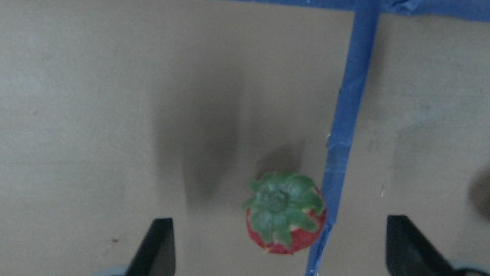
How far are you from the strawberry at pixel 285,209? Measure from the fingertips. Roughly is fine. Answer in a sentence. The strawberry at pixel 285,209 is located 2 centimetres from the end effector's fingertips.
